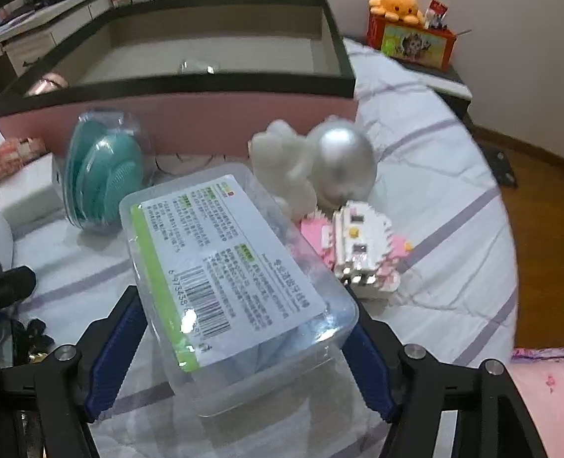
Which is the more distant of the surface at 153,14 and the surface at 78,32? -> surface at 153,14
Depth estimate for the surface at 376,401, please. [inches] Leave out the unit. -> 2.9
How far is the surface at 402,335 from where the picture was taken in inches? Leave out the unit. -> 4.9
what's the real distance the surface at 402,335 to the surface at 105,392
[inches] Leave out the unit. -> 4.7
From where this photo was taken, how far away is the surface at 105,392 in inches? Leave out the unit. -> 2.6
